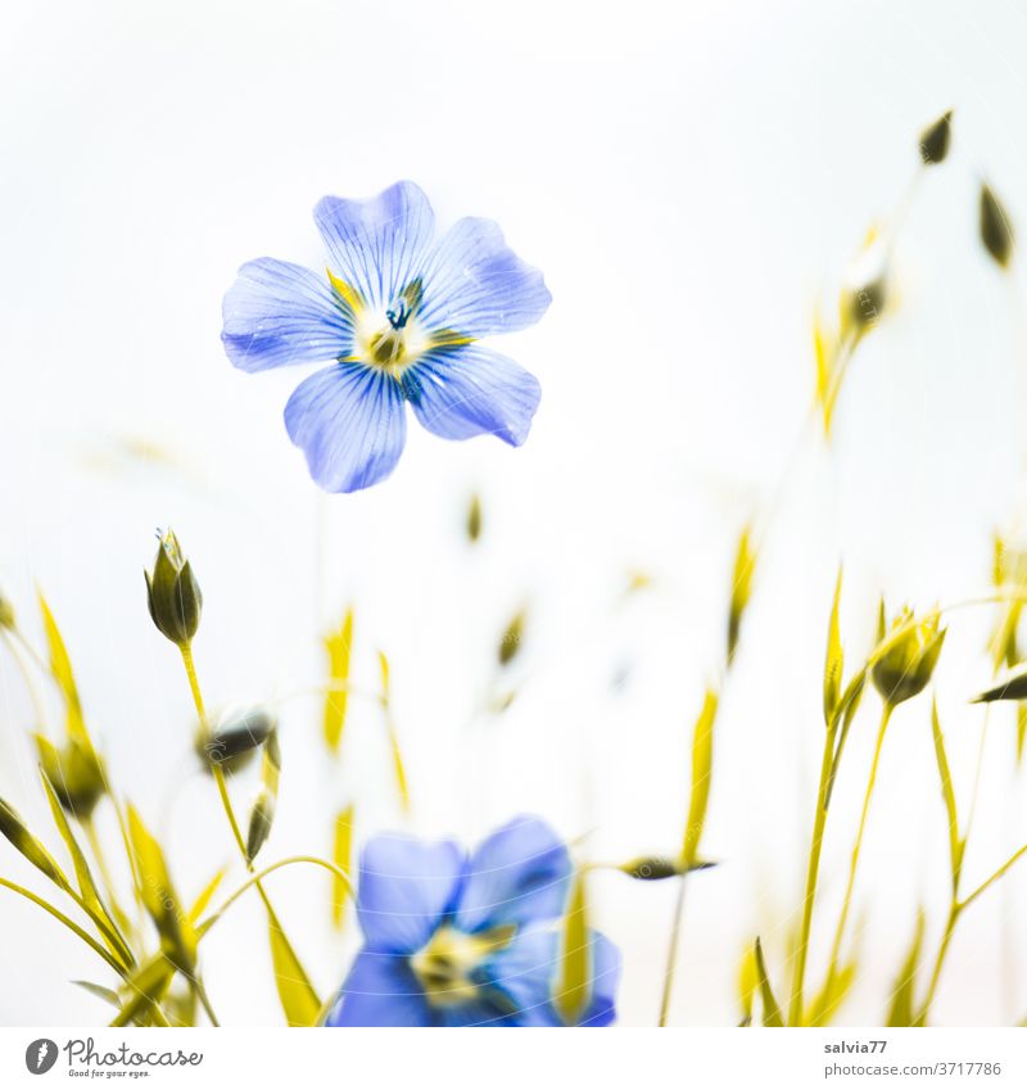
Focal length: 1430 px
the out-of-focus blossom at [467, 935] grip opening: 2.0 centimeters
distance from camera to the out-of-focus blossom at [467, 935]: 11.6 centimeters
the blue flax flower at [390, 333] grip opening: 2.6 centimeters
